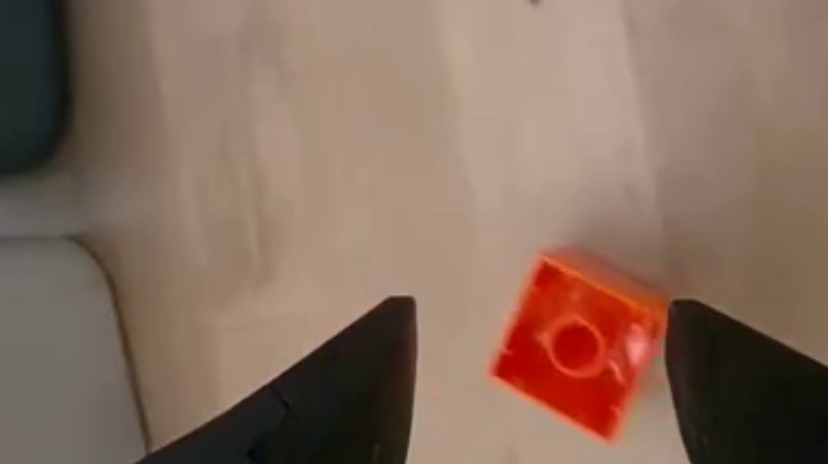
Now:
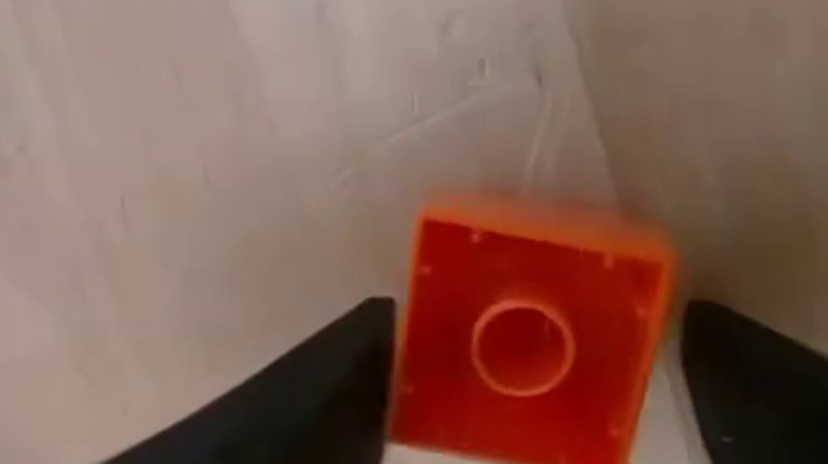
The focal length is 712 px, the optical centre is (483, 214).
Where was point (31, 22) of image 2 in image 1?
[347, 130]
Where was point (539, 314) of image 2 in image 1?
[588, 329]
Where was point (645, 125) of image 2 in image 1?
[685, 230]
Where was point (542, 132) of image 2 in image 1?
[623, 226]
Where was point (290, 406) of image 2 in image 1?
on the gripper
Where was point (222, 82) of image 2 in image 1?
[444, 174]
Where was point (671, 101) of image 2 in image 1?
[703, 217]
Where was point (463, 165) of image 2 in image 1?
[574, 239]
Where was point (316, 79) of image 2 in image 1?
[497, 179]
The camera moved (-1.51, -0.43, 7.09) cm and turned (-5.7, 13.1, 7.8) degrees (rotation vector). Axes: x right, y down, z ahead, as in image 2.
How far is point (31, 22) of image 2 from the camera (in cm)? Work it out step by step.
Match in image 1: (347, 130)
Lens distortion: small
Without the rotation = (347, 130) rotated by (5.7, -13.1, -7.8) degrees = (147, 81)
Disparity in x = 147 - 31 = 116 px
Pixels from centre = 147 - 483 = -336 px
Depth = (focal length · move right - pixels from centre · move ahead) / disparity = (712 · (-1.51) - (-336) · 7.09) / 116 = (-1075.12 - (-2382.24)) / 116 = 1307.12 / 116 = 11.3 cm
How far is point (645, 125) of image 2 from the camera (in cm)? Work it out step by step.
Match in image 1: (685, 230)
Lens distortion: small
Without the rotation = (685, 230) rotated by (5.7, -13.1, -7.8) degrees = (513, 144)
Disparity in x = 513 - 645 = -132 px
Pixels from centre = 513 - 483 = 30 px
Depth = (focal length · move right - pixels from centre · move ahead) / disparity = (712 · (-1.51) - 30 · 7.09) / (-132) = (-1075.12 - 212.7) / (-132) = -1287.82 / (-132) = 9.8 cm
